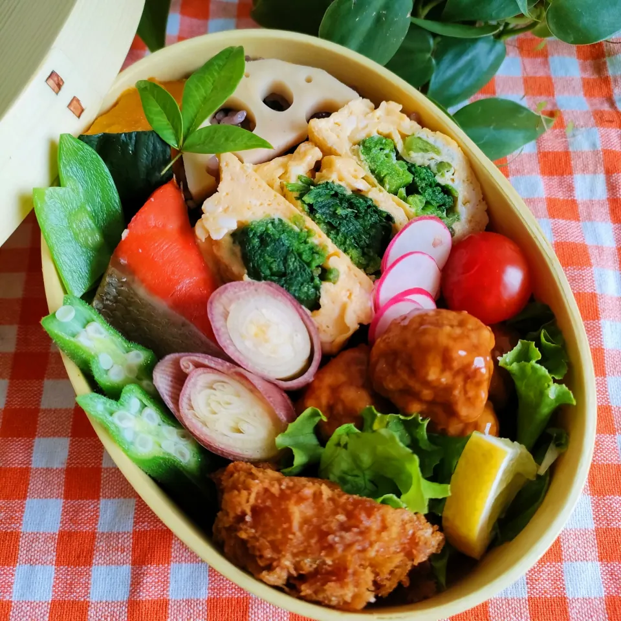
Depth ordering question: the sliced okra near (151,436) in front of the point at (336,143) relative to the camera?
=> yes
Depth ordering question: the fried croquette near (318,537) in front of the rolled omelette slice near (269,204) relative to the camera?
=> yes
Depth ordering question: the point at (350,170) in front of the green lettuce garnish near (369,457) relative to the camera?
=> no
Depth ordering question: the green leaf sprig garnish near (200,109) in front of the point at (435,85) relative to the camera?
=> yes
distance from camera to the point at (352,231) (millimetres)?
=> 303 mm
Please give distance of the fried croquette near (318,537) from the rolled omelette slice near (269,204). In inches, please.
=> 4.1 in
